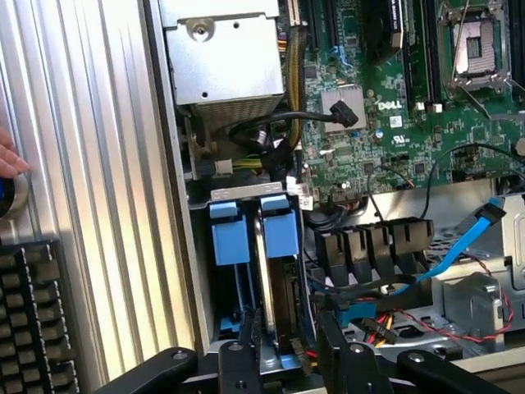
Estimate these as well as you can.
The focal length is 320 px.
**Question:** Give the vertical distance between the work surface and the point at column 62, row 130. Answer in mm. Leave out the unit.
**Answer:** 0

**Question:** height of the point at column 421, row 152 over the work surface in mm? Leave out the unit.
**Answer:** 17

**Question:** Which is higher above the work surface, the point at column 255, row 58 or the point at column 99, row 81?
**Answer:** point at column 255, row 58

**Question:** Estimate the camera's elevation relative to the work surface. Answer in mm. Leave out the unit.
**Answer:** 358

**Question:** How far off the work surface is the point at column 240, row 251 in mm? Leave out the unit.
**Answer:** 158

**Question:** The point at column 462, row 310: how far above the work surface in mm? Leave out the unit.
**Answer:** 121

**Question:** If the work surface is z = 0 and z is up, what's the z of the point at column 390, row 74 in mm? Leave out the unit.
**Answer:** 18

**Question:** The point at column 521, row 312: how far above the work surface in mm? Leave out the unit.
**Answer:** 98

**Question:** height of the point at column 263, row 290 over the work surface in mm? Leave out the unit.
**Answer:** 149

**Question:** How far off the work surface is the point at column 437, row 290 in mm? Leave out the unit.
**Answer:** 97

